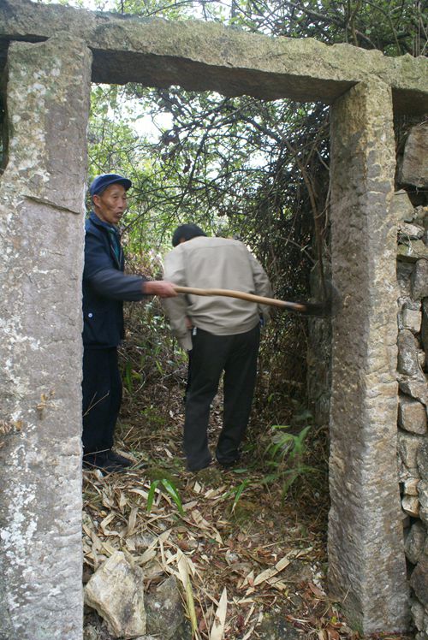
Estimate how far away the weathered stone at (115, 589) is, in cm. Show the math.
Endpoints: (117, 550), (117, 638)
Actual size ≈ 38.6 cm
Size in pixels = 638 - 550 = 88 px
Focal length ≈ 510 px
Distance from the camera = focal length · actual size / size in pixels = 510 · 38.6 / 88 = 223.7 cm
